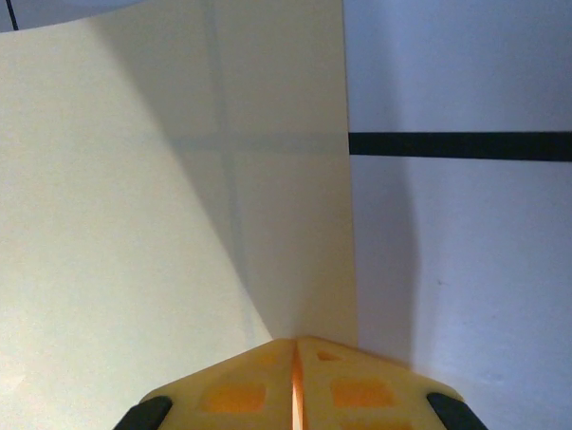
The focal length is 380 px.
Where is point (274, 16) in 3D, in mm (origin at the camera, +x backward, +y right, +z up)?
(-70, -2, 37)

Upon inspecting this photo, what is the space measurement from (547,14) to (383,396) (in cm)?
6.4

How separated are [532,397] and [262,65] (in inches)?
3.00

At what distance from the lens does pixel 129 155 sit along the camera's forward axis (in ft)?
0.370

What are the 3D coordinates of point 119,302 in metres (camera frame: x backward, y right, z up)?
(-0.145, -0.065, -0.034)

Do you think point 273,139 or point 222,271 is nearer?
point 273,139

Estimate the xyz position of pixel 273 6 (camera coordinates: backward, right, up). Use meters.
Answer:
(-0.069, -0.002, 0.039)

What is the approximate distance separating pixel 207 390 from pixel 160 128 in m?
0.067

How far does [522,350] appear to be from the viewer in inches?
2.35

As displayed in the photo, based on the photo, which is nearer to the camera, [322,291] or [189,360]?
[322,291]

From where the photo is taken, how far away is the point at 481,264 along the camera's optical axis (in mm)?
60

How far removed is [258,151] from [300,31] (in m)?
0.025

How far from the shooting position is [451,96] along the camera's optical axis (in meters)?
0.056

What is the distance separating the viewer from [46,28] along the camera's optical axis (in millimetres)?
121

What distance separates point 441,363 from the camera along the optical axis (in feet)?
0.227

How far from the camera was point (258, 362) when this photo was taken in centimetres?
7.7

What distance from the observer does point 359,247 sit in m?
0.073

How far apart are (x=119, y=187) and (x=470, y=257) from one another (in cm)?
10.5

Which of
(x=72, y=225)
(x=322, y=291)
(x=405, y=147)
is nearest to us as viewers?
(x=405, y=147)

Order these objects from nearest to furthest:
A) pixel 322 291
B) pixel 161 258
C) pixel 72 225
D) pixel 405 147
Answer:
pixel 405 147
pixel 322 291
pixel 161 258
pixel 72 225

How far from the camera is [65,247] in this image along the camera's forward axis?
0.511 feet

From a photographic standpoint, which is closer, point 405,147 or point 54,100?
point 405,147
